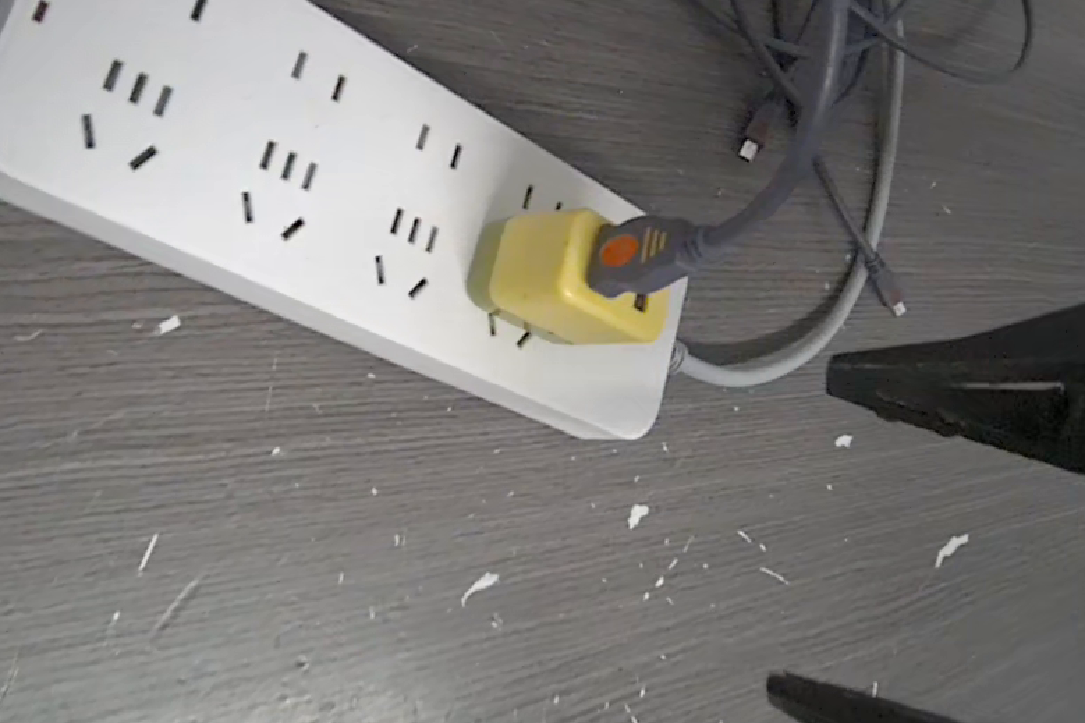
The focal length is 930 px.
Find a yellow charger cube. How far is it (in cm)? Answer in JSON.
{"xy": [532, 257], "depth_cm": 26.2}
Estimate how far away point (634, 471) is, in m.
0.355
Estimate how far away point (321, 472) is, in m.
0.278
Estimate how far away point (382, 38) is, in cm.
29.5
